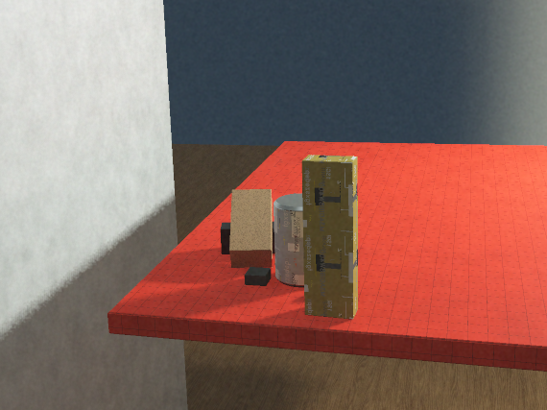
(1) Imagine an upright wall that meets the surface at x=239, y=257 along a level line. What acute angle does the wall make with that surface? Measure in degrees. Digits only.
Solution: 34
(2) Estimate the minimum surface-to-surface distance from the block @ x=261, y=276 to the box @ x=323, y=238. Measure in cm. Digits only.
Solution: 9
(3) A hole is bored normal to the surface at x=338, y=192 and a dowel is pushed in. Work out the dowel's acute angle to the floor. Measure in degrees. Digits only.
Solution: 0
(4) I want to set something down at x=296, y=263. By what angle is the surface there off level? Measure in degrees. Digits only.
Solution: 90
